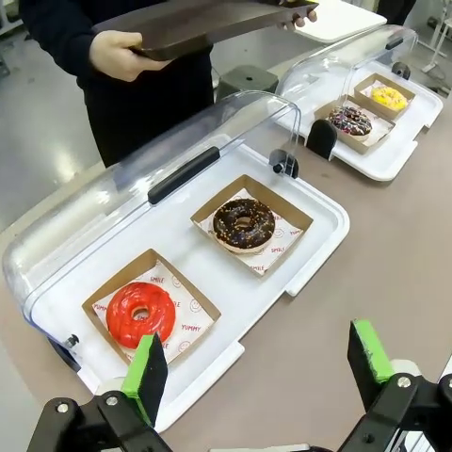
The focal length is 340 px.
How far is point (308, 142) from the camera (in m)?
0.650
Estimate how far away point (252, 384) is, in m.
0.406
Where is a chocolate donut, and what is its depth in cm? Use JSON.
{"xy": [243, 221], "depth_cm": 50.7}
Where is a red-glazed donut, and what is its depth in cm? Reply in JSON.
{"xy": [134, 297], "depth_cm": 41.9}
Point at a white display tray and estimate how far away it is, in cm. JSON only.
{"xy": [243, 296], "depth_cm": 46.9}
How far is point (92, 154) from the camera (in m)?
1.830
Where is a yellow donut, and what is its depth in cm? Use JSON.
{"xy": [387, 96], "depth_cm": 74.2}
